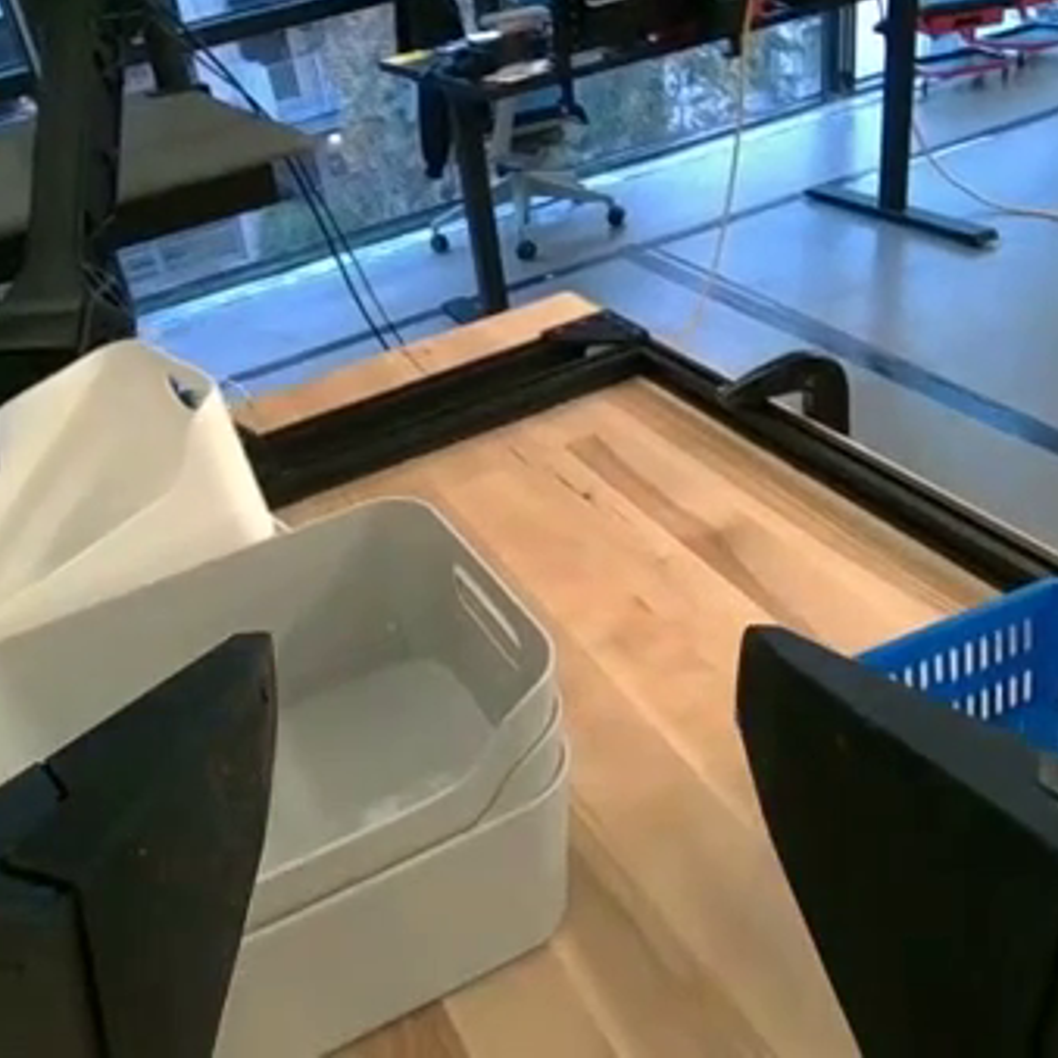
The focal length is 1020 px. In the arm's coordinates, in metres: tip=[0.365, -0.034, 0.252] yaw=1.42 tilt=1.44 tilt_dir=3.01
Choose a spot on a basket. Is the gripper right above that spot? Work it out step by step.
Basket: at (32, 529)
Going straight down, the gripper lands: below the picture
Offset right in the picture ~ -0.236 m
Offset up in the picture ~ 0.349 m
Picture right, in the arm's axes = (cos(yaw), sin(yaw)) = (cos(1.42), sin(1.42)) = (0.150, 0.989)
Picture up, in the arm's axes = (-sin(yaw), cos(yaw)) = (-0.989, 0.150)
Move = offset right * picture right + offset up * picture up = -0.236 * (0.150, 0.989) + 0.349 * (-0.989, 0.150) = (-0.381, -0.181) m
New position = tip + move = (0.365, -0.034) + (-0.381, -0.181) = (-0.016, -0.215) m
Length of the move = sqrt((-0.381)**2 + (-0.181)**2) = 0.422 m
Lined up (within 0.02 m)? 0.422 >= 0.02, so no
